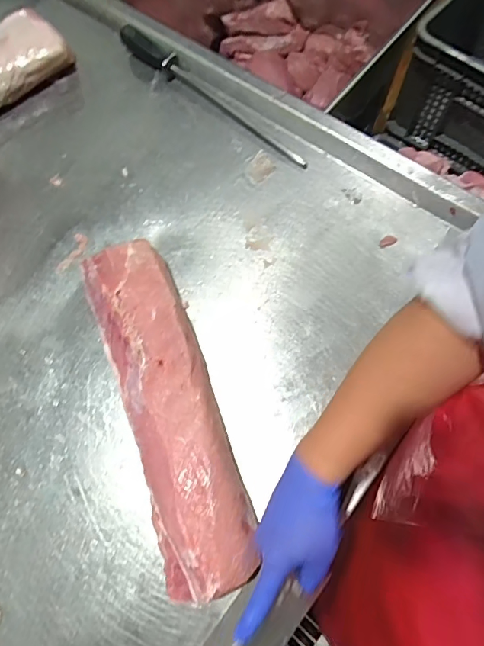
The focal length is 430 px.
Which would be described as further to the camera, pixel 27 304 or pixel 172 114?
pixel 172 114

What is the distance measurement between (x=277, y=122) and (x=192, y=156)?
147mm

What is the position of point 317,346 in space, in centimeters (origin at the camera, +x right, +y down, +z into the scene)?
(10.4, 3.2, 59.1)

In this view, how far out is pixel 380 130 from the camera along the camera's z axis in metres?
1.128

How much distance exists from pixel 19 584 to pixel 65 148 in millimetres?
648

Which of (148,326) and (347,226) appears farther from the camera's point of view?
(347,226)

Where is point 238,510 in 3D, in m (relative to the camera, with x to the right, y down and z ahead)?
(-0.004, 0.215, 0.495)

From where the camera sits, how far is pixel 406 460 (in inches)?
16.76

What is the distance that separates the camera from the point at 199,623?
49.5 centimetres

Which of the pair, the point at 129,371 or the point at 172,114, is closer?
the point at 129,371

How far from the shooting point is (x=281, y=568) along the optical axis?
39.6 centimetres

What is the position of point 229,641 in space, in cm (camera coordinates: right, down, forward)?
(-1.5, 36.3, 49.3)

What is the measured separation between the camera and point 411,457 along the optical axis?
0.416m

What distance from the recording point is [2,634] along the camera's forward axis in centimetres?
51.5

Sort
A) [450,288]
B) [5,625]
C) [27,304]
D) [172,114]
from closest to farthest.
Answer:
[450,288]
[5,625]
[27,304]
[172,114]

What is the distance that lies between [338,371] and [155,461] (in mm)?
260

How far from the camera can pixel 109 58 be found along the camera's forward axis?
2.520 ft

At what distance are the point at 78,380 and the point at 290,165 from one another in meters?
0.456

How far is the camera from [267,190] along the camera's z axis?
26.58 inches

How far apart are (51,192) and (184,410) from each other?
438mm

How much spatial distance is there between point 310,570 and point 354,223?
1.519 feet

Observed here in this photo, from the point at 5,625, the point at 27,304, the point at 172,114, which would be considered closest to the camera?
the point at 5,625

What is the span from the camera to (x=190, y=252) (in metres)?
0.656
